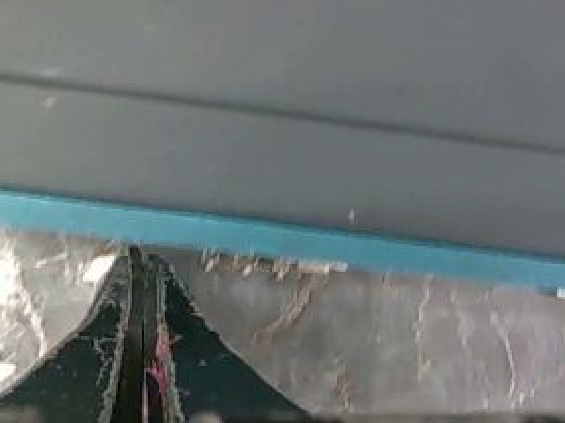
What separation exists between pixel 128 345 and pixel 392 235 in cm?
4.3

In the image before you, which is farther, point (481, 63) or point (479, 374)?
point (479, 374)

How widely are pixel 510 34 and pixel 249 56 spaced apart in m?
0.039

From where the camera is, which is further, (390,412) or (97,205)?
(390,412)

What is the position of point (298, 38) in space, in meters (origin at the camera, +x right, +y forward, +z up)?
(0.002, 0.113, 0.025)

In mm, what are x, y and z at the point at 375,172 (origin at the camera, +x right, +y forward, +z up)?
(13, 117, 6)

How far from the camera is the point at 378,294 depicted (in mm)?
165

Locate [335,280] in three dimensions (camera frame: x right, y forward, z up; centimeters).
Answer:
(1.0, 16.3, -1.4)

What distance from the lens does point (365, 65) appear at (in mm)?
115

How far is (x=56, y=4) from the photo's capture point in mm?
105

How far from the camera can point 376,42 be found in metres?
0.115

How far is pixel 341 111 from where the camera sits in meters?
0.115

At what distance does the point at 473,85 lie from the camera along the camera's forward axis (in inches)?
4.68

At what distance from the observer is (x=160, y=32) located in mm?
108

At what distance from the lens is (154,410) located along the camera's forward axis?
85 millimetres

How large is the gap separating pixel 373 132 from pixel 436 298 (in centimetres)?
6.2

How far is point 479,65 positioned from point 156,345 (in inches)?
2.46

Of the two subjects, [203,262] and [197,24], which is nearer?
[197,24]

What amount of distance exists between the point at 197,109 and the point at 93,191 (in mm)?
19

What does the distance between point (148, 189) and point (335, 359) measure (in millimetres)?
70

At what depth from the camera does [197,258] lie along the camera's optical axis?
0.512 ft
